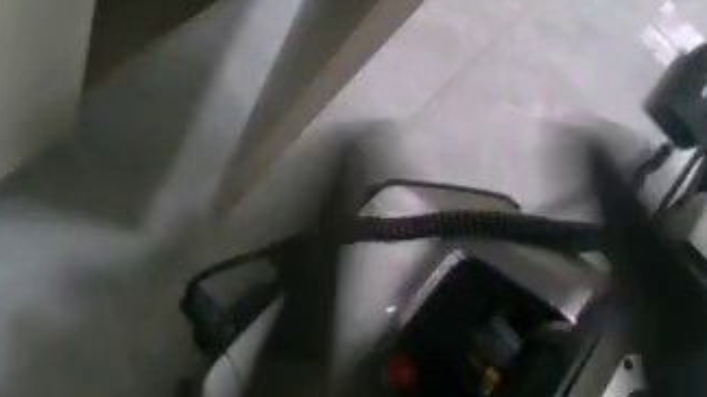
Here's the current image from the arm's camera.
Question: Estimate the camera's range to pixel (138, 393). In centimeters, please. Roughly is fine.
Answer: 71

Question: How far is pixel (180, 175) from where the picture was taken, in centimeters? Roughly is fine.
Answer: 78

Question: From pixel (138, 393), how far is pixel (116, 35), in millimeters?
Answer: 350

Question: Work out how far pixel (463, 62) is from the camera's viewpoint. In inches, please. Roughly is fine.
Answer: 38

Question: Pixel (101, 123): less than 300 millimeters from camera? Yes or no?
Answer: no

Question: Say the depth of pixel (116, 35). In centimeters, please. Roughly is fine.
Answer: 71

